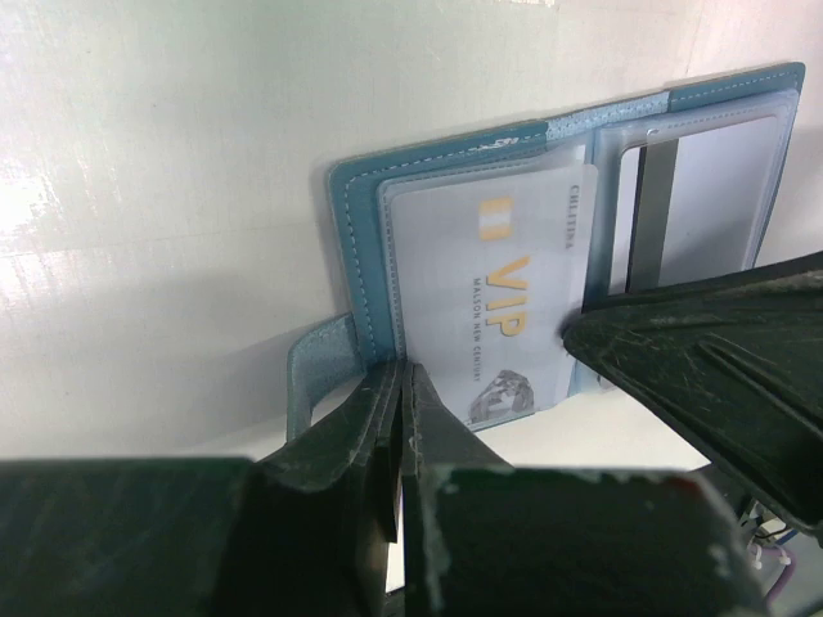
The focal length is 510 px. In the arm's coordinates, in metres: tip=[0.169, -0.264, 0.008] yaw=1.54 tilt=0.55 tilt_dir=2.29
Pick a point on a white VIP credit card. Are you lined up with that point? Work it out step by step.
White VIP credit card: at (490, 253)
Going straight down, the gripper lands at: (401, 368)
Offset right in the picture ≈ 0.021 m
Offset up in the picture ≈ 0.038 m
Picture right, in the arm's axes = (cos(yaw), sin(yaw)) = (cos(1.54), sin(1.54)) = (0.031, 1.000)
Picture up, in the arm's axes = (-sin(yaw), cos(yaw)) = (-1.000, 0.031)
Move = offset right × picture right + offset up × picture up = 0.021 × (0.031, 1.000) + 0.038 × (-1.000, 0.031) = (-0.037, 0.022) m
Goal = tip + move = (0.169, -0.264) + (-0.037, 0.022) = (0.132, -0.242) m
Length of the move = √((-0.037)² + 0.022²) = 0.043 m
Lined up (within 0.02 m)? 0.043 ≥ 0.02, so no
